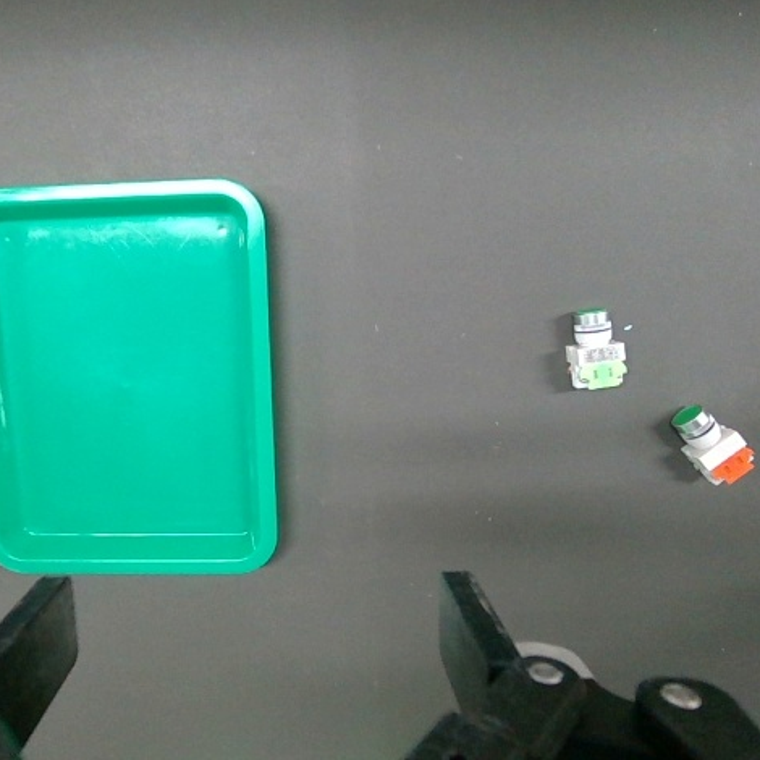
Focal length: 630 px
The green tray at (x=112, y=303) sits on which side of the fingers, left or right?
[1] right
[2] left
[2]
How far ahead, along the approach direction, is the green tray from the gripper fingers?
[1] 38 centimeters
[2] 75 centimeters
[1]
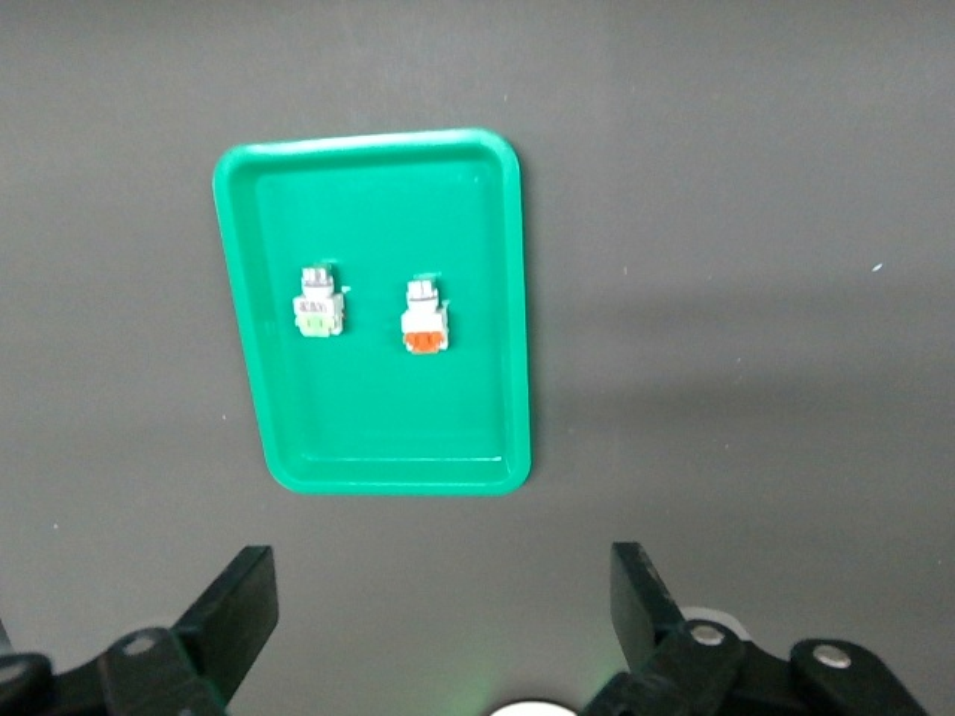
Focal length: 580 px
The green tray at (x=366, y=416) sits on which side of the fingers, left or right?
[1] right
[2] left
[2]
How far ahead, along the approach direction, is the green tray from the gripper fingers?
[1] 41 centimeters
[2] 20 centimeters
[1]
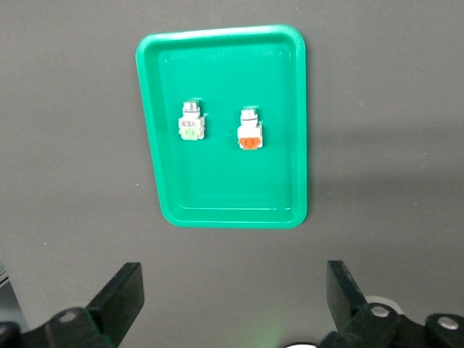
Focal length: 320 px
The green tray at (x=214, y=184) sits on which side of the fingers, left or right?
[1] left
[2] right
[1]
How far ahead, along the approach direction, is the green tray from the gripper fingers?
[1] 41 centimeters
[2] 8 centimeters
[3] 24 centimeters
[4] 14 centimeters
[1]
